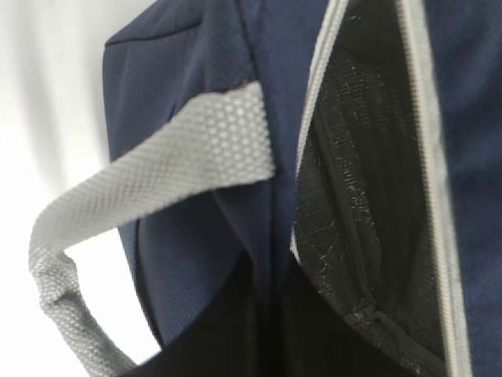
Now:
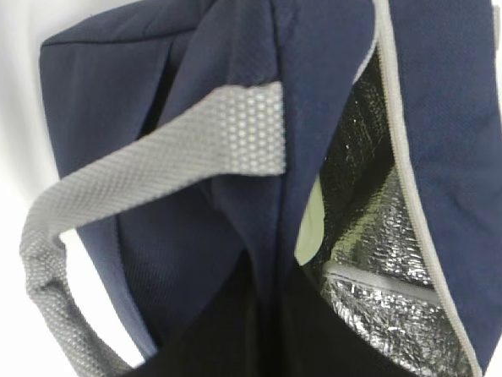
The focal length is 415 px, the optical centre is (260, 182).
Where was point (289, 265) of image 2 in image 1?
on the gripper
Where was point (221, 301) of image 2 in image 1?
on the gripper
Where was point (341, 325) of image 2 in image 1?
on the gripper
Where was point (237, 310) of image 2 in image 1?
on the gripper
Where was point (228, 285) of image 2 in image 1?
on the gripper
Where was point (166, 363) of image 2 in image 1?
on the gripper
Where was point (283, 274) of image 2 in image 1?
on the gripper
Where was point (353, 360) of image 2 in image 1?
on the gripper
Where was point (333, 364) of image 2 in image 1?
on the gripper
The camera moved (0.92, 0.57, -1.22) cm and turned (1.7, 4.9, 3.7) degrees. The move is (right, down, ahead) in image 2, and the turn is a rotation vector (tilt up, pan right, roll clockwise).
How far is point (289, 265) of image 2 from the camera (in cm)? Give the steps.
Match in image 1: it moves with the camera, so can't triangulate
Depth by eye: about 10.2 cm
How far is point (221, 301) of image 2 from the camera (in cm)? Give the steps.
Match in image 1: it moves with the camera, so can't triangulate
Depth by eye: about 8.7 cm
